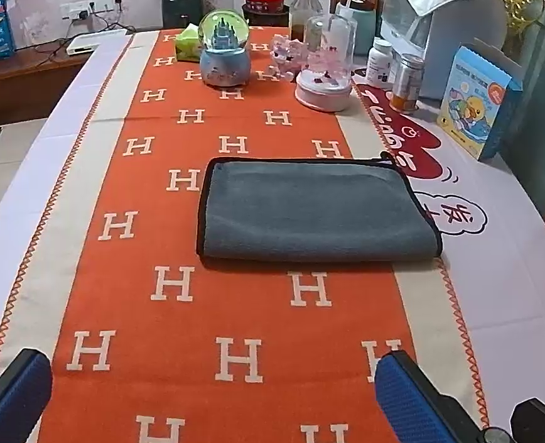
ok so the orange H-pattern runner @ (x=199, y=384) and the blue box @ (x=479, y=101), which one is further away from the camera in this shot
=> the blue box
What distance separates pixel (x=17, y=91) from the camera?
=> 71.4 inches
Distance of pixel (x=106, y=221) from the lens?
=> 18.3 inches
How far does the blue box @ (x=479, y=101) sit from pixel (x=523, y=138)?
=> 10.8 inches
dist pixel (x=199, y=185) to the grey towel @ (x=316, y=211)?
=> 6.4 inches
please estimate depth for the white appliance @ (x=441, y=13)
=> 24.3 inches
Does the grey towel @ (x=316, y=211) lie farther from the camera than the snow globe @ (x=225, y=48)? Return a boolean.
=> false
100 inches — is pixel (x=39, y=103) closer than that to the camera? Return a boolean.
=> true
